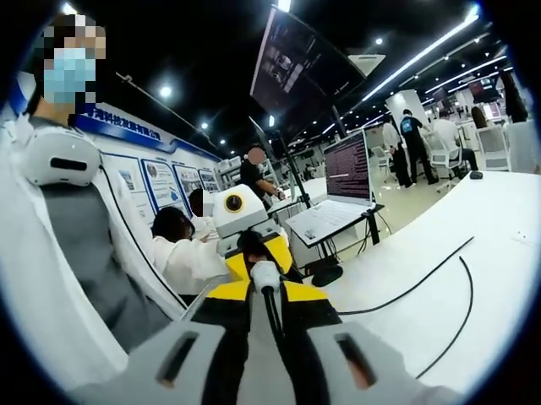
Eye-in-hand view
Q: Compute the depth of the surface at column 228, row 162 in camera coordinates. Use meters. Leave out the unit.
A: 4.88
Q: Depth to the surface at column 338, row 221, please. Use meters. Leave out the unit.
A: 0.54
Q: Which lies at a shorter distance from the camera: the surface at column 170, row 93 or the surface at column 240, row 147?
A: surface at column 170, row 93
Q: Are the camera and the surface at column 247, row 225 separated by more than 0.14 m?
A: Yes
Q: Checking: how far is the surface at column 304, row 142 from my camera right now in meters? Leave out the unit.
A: 4.75
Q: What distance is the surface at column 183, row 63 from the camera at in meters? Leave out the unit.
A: 1.73
